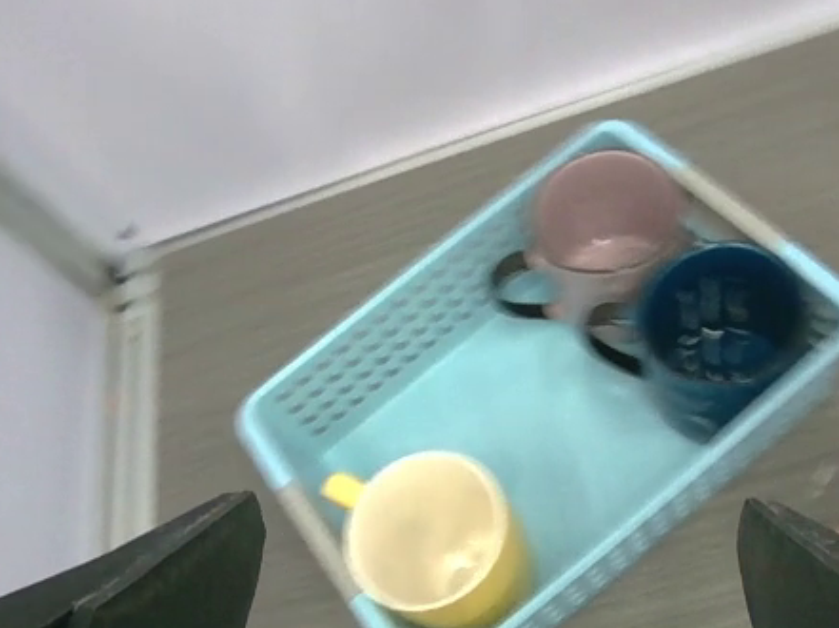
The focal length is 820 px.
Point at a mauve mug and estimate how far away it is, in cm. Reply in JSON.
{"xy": [609, 202], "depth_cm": 47.7}
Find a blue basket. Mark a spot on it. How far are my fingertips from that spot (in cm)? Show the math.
Where the fingertips would meet: pixel (493, 515), depth ≈ 14.9 cm
Blue basket: pixel (436, 373), depth ≈ 55.4 cm
Ahead = object depth - fingertip depth = 55.4 - 14.9 = 40.5 cm
Right of the fingertips ≈ -4.7 cm
Down from the fingertips ≈ -4.5 cm
Total distance = sqrt(ahead^2 + right^2 + down^2) = sqrt(40.5^2 + (-4.7)^2 + (-4.5)^2) = 41.0 cm
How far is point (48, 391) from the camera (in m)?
0.625
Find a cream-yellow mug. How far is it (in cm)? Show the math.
Location: (436, 545)
Opposite edges: (351, 572), (515, 516)
Span in the image = sqrt((515 - 351)^2 + (572 - 516)^2) = 173 px
True span ≈ 8.4 cm
Distance = focal length * true span / span in the image = 820 * 8.4 / 173 = 39.8 cm
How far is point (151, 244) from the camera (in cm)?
69.2
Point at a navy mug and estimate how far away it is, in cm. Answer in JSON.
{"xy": [716, 320], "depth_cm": 48.1}
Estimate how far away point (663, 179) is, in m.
0.470
